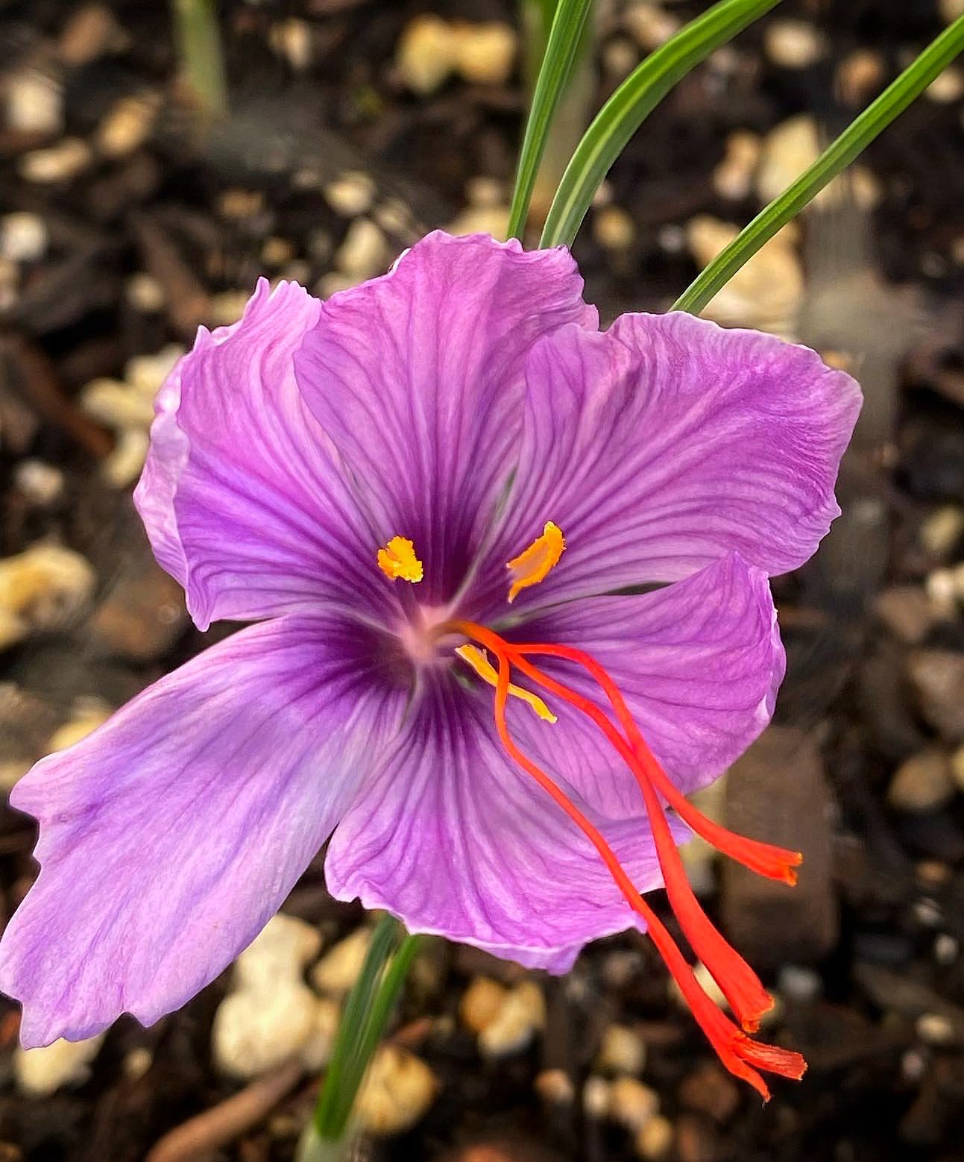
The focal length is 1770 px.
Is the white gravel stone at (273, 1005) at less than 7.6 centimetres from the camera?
no
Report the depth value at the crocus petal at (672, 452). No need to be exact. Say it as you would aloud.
twelve centimetres
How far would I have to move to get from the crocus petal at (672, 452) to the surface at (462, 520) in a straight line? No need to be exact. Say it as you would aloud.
two centimetres
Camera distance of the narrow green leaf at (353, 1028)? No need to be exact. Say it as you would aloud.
fourteen centimetres
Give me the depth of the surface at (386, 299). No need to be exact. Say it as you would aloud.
eleven centimetres
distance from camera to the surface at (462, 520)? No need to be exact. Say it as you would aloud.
thirteen centimetres
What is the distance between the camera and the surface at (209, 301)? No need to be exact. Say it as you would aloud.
twenty-three centimetres
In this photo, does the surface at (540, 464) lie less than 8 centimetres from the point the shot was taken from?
no
